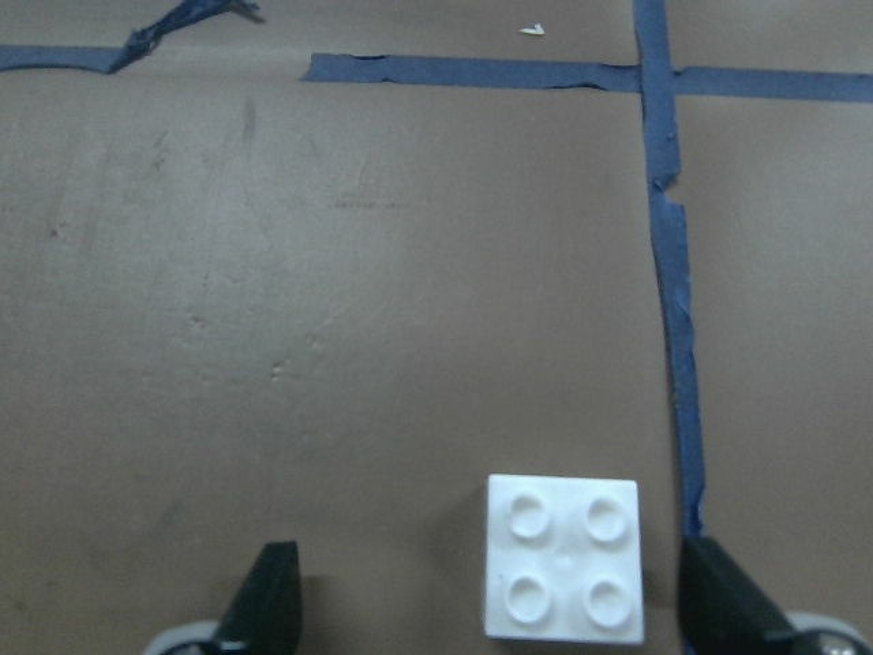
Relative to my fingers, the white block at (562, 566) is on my right.
